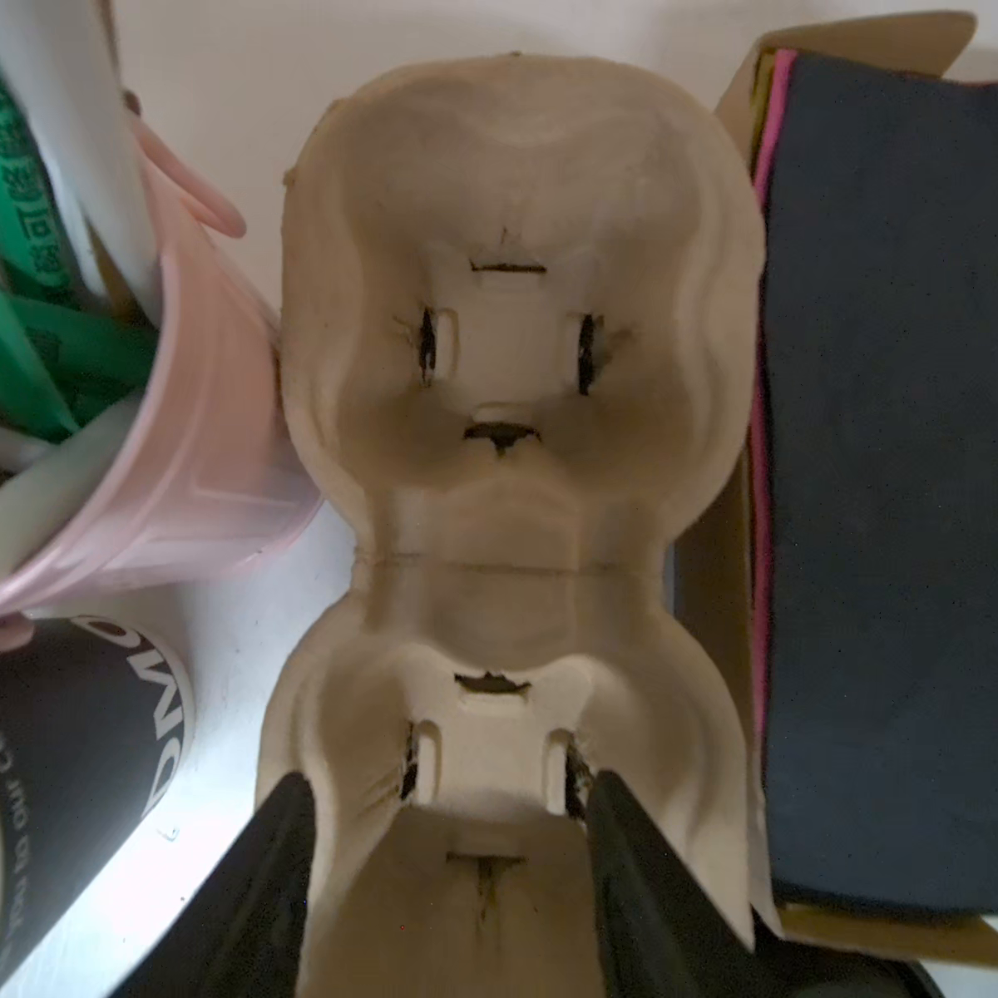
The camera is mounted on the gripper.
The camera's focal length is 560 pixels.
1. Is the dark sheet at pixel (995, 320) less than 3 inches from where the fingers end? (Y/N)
N.
